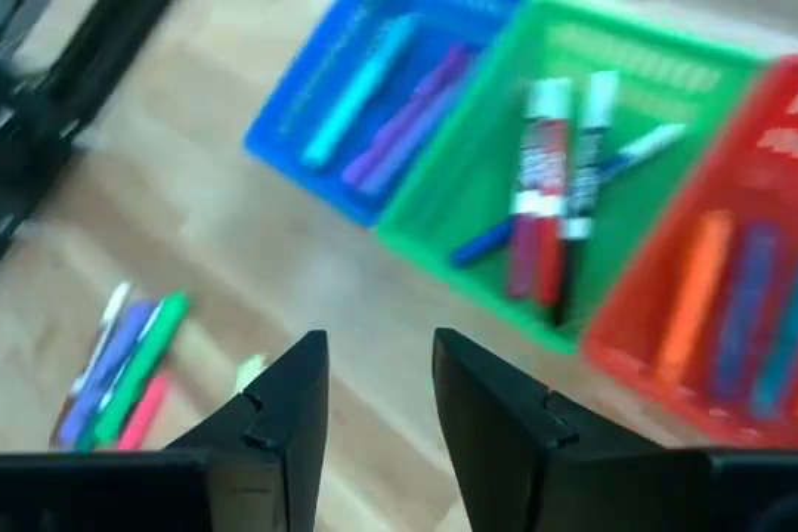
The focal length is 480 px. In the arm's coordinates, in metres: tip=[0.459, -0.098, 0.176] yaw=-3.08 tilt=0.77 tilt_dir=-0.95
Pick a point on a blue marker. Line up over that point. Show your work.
Blue marker: pixel (755, 260)
Spot straight below the gripper: (511, 382)
Gap right in the image ~ 0.114 m
Gap up in the image ~ 0.053 m
Image right, in the arm's axes = (cos(yaw), sin(yaw)) = (cos(-3.08), sin(-3.08)) = (-0.998, -0.062)
Image up, in the arm's axes = (-sin(yaw), cos(yaw)) = (0.062, -0.998)
Move = gap right * image right + gap up * image up = 0.114 * (-0.998, -0.062) + 0.053 * (0.062, -0.998) = (-0.110, -0.060) m
Goal = tip + move = (0.459, -0.098) + (-0.110, -0.060) = (0.349, -0.158) m
Distance to move = sqrt((-0.110)**2 + (-0.060)**2) = 0.125 m
Already lined up (within 0.02 m)? 0.125 >= 0.02, so no
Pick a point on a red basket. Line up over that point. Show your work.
Red basket: pixel (747, 182)
Spot straight below the gripper: (511, 382)
Gap right in the image ~ 0.120 m
Gap up in the image ~ 0.095 m
Image right, in the arm's axes = (cos(yaw), sin(yaw)) = (cos(-3.08), sin(-3.08)) = (-0.998, -0.062)
Image up, in the arm's axes = (-sin(yaw), cos(yaw)) = (0.062, -0.998)
Move = gap right * image right + gap up * image up = 0.120 * (-0.998, -0.062) + 0.095 * (0.062, -0.998) = (-0.114, -0.102) m
Goal = tip + move = (0.459, -0.098) + (-0.114, -0.102) = (0.345, -0.200) m
Distance to move = sqrt((-0.114)**2 + (-0.102)**2) = 0.153 m
Already lined up (within 0.02 m)? 0.153 >= 0.02, so no
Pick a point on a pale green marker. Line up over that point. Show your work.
Pale green marker: pixel (365, 83)
Spot straight below the gripper: (511, 382)
Gap right in the image ~ -0.073 m
Gap up in the image ~ 0.197 m
Image right, in the arm's axes = (cos(yaw), sin(yaw)) = (cos(-3.08), sin(-3.08)) = (-0.998, -0.062)
Image up, in the arm's axes = (-sin(yaw), cos(yaw)) = (0.062, -0.998)
Move = gap right * image right + gap up * image up = -0.073 * (-0.998, -0.062) + 0.197 * (0.062, -0.998) = (0.085, -0.192) m
Goal = tip + move = (0.459, -0.098) + (0.085, -0.192) = (0.544, -0.290) m
Distance to move = sqrt(0.085**2 + (-0.192)**2) = 0.210 m
Already lined up (within 0.02 m)? 0.210 >= 0.02, so no
